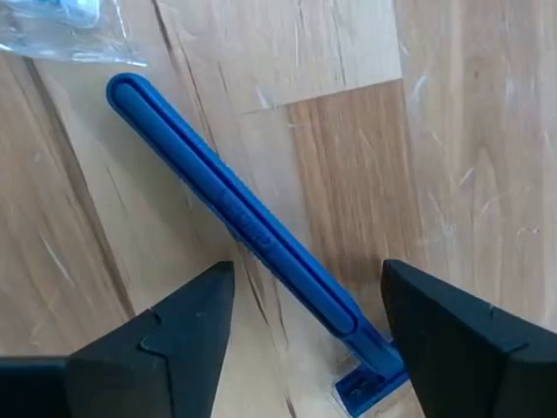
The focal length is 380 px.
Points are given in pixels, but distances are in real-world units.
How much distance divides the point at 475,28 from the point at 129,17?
0.260 feet

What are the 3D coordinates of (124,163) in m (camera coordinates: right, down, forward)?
(-0.037, -0.011, 0.091)

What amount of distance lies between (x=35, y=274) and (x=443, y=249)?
4.23 inches

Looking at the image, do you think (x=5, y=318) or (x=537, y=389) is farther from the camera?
(x=5, y=318)

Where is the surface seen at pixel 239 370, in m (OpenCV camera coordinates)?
(-0.011, 0.046, 0.107)

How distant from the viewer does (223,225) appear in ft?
0.317

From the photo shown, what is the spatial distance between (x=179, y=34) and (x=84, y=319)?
7.7 cm

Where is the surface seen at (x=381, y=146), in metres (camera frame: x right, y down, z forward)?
(0.025, -0.015, 0.093)

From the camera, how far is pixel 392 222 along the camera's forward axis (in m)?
0.098

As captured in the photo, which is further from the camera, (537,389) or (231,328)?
(231,328)

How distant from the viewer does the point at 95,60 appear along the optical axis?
85mm

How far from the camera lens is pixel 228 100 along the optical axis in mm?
89

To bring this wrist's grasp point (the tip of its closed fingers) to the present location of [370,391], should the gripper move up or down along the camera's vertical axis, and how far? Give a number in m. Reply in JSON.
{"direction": "down", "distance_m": 0.033}

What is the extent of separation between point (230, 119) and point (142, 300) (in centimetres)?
5.3

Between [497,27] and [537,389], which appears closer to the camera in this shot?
[537,389]

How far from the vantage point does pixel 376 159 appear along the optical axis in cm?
9.4

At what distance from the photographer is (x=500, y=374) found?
0.059m

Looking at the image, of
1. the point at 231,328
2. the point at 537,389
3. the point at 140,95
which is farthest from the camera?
the point at 231,328

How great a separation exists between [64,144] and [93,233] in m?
0.023

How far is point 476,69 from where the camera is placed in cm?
9.0

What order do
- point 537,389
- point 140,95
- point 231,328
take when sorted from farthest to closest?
point 231,328, point 140,95, point 537,389

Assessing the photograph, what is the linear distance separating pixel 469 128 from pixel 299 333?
0.228 feet

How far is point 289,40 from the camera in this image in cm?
8.6

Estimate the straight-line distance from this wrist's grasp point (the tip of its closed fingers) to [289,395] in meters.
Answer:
0.036

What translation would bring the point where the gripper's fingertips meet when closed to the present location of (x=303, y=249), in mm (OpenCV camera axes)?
(-4, -9, -18)

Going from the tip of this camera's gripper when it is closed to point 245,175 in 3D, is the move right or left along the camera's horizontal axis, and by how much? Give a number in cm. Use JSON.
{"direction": "left", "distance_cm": 1.9}

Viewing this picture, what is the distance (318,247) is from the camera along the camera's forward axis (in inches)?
3.90
